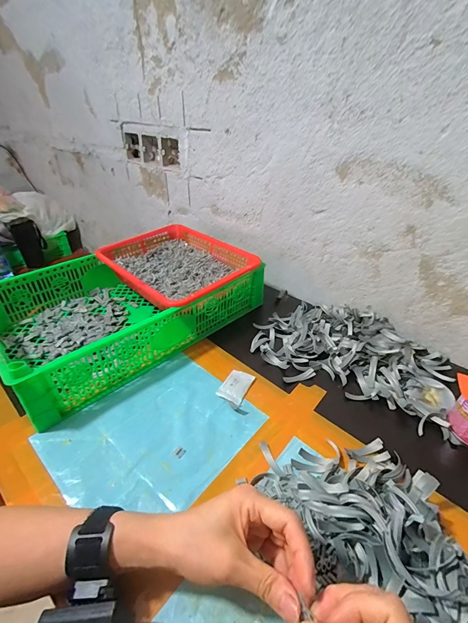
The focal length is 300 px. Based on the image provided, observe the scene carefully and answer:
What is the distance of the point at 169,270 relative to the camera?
682 millimetres

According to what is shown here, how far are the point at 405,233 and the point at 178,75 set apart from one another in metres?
0.592

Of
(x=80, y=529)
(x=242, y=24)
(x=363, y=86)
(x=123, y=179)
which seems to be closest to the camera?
(x=80, y=529)

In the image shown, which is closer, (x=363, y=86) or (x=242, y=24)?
(x=363, y=86)

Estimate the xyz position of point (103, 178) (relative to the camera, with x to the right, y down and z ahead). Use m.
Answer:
(-0.459, -0.469, 1.071)

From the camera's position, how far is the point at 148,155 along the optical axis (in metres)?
0.887

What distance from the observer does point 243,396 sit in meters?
0.463

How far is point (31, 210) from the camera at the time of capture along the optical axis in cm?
117.5

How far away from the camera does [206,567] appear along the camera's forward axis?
229 mm

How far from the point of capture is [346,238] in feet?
1.908

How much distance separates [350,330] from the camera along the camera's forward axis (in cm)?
54.4

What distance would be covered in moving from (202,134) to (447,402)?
708 millimetres

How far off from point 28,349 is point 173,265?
32.3 centimetres

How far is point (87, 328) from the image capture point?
1.835 feet

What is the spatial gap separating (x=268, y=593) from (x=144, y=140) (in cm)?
96.9

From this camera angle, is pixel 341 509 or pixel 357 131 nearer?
pixel 341 509

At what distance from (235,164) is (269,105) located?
0.138 m

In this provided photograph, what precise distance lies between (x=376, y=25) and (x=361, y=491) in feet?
1.978

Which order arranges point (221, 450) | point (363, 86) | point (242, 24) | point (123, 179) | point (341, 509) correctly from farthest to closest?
point (123, 179) → point (242, 24) → point (363, 86) → point (221, 450) → point (341, 509)

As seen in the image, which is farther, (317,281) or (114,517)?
(317,281)

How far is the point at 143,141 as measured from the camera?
0.854 metres

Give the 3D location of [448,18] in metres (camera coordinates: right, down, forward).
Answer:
(0.265, -0.362, 0.375)

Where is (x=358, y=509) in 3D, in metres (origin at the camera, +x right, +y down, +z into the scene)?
(0.127, 0.202, 0.311)
